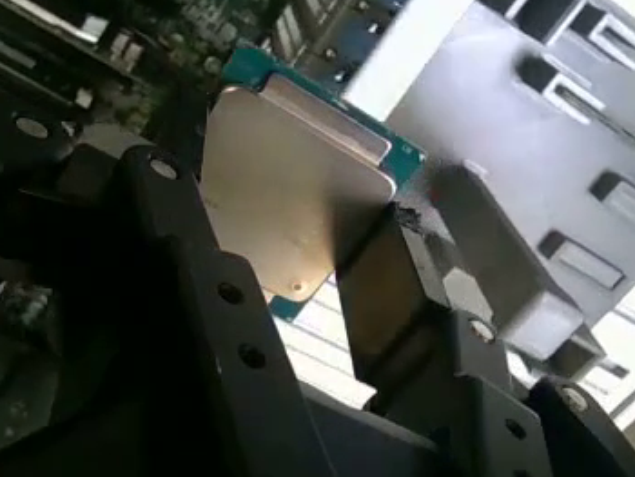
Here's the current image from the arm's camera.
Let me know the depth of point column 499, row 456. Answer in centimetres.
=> About 8.8 cm
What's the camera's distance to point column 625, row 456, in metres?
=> About 0.108 m
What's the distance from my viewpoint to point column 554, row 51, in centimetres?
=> About 39.7 cm
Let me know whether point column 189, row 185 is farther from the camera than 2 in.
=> Yes
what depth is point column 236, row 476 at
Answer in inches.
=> About 2.5 in
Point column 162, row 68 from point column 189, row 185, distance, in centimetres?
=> About 21.7 cm
